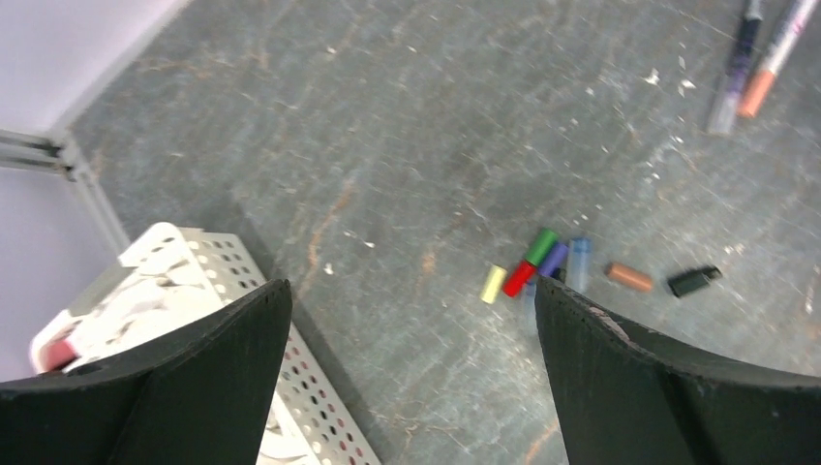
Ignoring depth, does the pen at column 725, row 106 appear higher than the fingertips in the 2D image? Yes.
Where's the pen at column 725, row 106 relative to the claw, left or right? Right, I think.
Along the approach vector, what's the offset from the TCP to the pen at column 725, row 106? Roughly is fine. 19 centimetres more.
